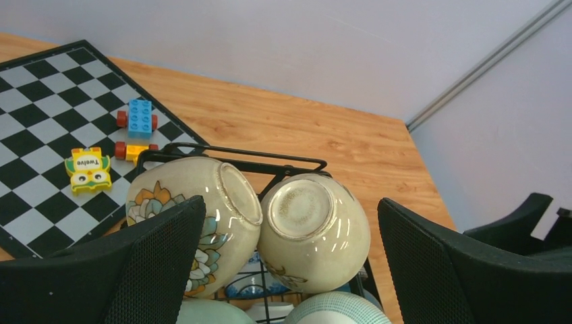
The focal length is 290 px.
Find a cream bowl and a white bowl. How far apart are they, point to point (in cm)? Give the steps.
Cream bowl: at (314, 232), depth ≈ 23.9 cm
White bowl: at (334, 307), depth ≈ 22.7 cm
Offset across the image ≈ 5.8 cm
Depth offset = 23.9 − 22.7 = 1.2 cm
Distance = √(offset across the image² + depth offset²) = √(5.8² + 1.2²) = 5.9 cm
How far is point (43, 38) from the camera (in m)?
0.53
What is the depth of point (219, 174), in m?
0.21
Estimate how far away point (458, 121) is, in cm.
91.5
